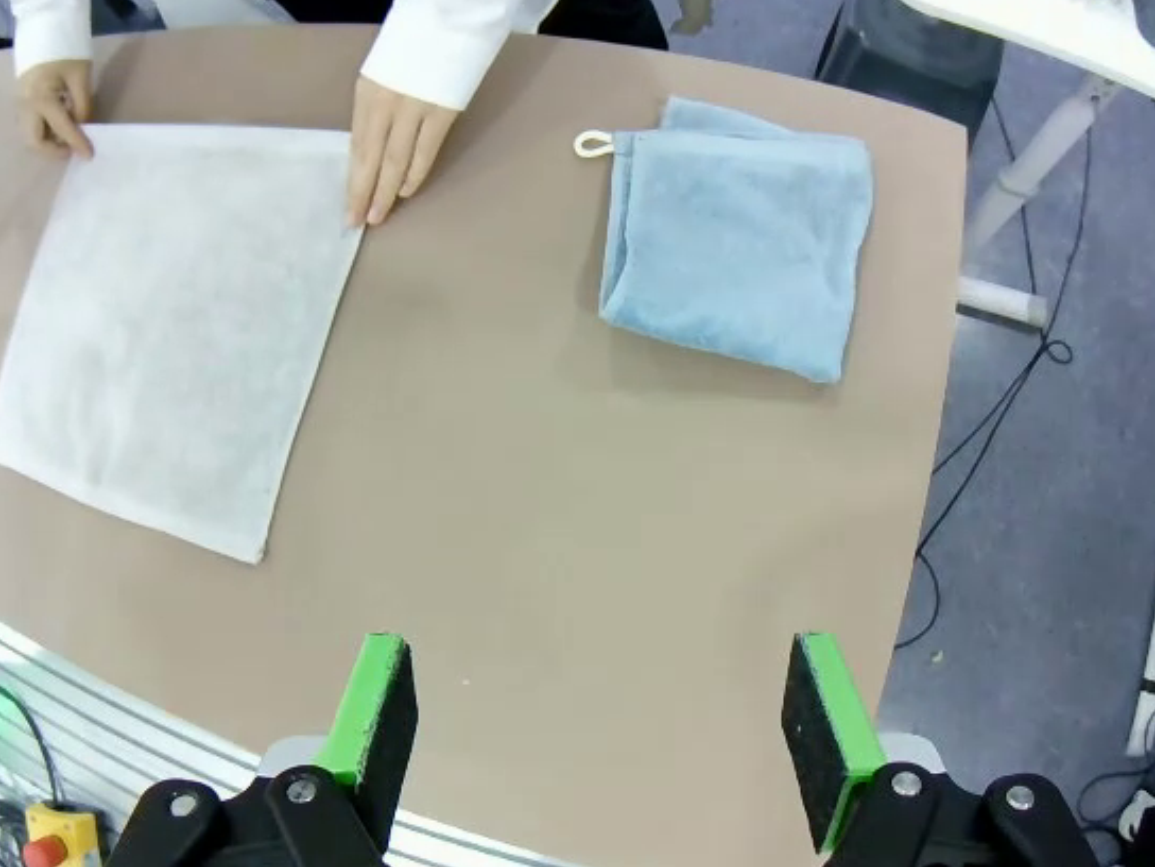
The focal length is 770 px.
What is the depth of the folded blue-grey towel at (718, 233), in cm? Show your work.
Actual size ~ 17.6 cm
Opposite edges: (608, 211), (858, 261)
Apparent size = sqrt((858 - 608)**2 + (261 - 211)**2) = 255 px
Distance from the camera = focal length * actual size / apparent size = 770 * 17.6 / 255 = 53.1 cm
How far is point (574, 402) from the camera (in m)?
0.518
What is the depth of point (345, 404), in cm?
53.7
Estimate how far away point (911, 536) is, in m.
0.481
